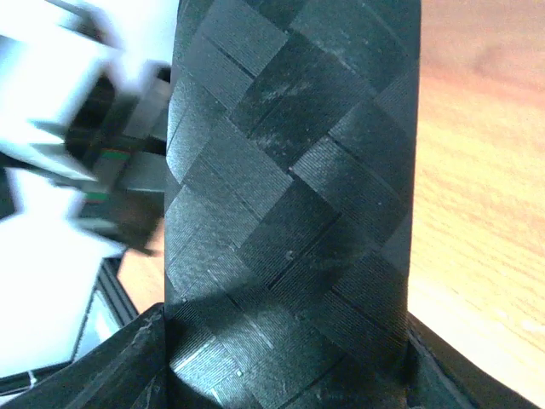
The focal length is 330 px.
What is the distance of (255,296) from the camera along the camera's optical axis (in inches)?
2.69

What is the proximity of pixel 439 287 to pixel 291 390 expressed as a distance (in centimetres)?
24.2

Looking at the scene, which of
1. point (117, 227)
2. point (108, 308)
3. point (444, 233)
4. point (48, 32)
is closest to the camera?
point (48, 32)

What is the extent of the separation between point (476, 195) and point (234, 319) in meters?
0.250

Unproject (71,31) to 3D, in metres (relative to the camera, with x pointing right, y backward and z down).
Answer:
(-0.068, -0.111, -0.058)

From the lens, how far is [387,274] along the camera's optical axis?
6.6 centimetres

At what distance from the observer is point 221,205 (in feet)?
0.234

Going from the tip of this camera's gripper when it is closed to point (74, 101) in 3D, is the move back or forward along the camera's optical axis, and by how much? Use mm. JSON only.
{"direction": "forward", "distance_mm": 20}

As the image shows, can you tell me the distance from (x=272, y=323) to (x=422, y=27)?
320 millimetres

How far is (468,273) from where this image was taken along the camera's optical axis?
0.254 metres

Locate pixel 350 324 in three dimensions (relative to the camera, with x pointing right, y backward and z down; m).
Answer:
(0.015, -0.065, 0.024)

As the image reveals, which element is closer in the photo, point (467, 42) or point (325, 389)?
point (325, 389)

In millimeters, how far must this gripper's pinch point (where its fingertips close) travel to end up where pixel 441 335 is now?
225

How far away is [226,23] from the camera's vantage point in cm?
7.2

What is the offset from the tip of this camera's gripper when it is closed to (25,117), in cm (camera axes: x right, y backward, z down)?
(-8.3, -1.3, -6.1)

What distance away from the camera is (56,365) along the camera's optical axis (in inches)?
28.89

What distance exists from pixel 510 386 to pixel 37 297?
2.470 feet

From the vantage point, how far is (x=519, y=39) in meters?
0.246

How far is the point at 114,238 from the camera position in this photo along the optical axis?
170mm

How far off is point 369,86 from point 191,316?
6.3 cm

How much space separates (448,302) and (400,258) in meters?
0.236

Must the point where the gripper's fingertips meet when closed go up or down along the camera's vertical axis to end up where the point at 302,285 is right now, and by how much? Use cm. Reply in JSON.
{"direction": "up", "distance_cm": 1.6}

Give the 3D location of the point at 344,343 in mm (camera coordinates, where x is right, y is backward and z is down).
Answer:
(14, -65, 27)

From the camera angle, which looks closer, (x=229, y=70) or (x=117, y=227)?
(x=229, y=70)

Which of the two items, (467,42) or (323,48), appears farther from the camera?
(467,42)

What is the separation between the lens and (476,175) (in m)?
0.257

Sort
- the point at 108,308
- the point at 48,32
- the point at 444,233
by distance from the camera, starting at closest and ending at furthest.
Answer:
1. the point at 48,32
2. the point at 444,233
3. the point at 108,308
